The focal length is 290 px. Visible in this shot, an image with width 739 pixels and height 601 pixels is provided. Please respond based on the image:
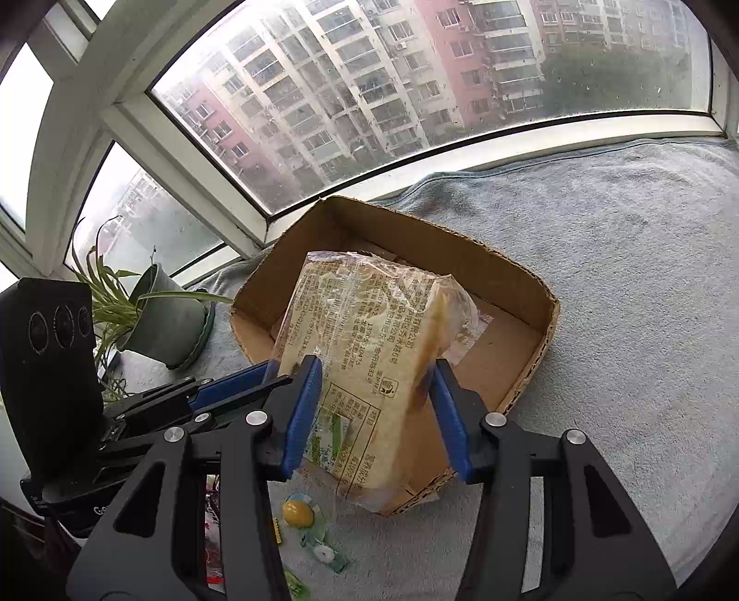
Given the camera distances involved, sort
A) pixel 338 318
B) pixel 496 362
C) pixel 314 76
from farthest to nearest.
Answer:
pixel 314 76 → pixel 496 362 → pixel 338 318

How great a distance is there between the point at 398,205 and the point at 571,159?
0.729 ft

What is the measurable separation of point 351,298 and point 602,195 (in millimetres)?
282

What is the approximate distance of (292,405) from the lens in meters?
0.08

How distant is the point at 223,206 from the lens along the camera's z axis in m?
0.34

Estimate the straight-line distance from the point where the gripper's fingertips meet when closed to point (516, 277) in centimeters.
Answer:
10.8

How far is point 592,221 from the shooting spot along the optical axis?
0.670ft

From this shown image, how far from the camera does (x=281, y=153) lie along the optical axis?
32.1 centimetres

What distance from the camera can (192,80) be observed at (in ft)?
0.70

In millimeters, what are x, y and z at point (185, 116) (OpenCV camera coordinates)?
(-235, -223, 250)

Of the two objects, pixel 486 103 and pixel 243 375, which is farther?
pixel 486 103

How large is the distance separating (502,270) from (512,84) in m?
0.24

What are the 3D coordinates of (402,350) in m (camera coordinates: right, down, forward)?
(0.012, 0.021, 0.104)

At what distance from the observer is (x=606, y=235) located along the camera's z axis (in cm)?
19.1

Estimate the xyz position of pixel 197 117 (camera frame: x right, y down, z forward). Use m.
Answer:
(-0.218, -0.219, 0.257)

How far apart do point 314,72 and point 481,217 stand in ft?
0.78

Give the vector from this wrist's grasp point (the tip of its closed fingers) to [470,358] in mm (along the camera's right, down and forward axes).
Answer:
(73, 13, 71)

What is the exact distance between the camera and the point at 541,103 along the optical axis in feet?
0.79

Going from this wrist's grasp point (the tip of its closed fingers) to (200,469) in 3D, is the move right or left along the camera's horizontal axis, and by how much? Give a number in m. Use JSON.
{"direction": "left", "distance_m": 0.051}

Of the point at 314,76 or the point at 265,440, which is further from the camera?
the point at 314,76

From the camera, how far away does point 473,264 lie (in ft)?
0.65

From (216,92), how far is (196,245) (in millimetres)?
298

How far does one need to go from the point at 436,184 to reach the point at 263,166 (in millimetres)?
226

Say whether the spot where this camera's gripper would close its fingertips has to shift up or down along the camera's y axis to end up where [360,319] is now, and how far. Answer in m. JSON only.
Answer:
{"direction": "up", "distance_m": 0.025}

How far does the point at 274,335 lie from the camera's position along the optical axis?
0.990 feet

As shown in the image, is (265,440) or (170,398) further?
(170,398)

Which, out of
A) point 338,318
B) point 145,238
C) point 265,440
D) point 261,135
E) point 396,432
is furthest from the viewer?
point 145,238
